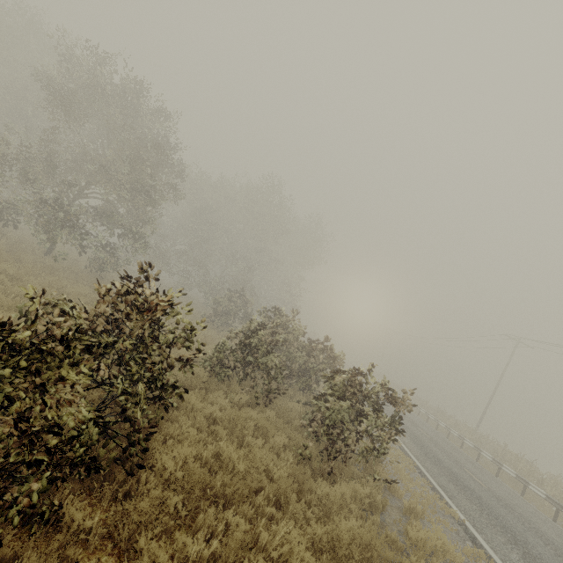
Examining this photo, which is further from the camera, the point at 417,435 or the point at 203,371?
the point at 417,435

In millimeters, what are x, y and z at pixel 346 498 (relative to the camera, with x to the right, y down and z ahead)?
(1404, 4709, 6113)

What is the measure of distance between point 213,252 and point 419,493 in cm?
2714

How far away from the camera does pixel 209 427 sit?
7.05m

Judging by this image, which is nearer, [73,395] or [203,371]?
[73,395]

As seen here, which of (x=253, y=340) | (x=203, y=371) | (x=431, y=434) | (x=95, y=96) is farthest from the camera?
(x=431, y=434)

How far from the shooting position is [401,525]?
6543 millimetres

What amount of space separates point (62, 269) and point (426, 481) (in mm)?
19465

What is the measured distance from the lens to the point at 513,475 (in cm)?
1591

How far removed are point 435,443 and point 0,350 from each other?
68.3ft

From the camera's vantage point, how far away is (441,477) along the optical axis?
1109cm

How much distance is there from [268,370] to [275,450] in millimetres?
2848

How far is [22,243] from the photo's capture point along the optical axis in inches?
611

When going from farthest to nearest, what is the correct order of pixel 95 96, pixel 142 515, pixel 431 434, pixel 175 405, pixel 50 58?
pixel 50 58
pixel 431 434
pixel 95 96
pixel 175 405
pixel 142 515

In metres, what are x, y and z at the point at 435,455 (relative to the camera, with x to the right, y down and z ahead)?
(7.79, 8.76, 14.20)

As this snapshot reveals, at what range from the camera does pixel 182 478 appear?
4.47 metres

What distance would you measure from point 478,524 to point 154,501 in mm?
9702

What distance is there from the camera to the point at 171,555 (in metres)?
3.52

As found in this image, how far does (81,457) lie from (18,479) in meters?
0.55

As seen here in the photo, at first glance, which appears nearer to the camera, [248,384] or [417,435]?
[248,384]
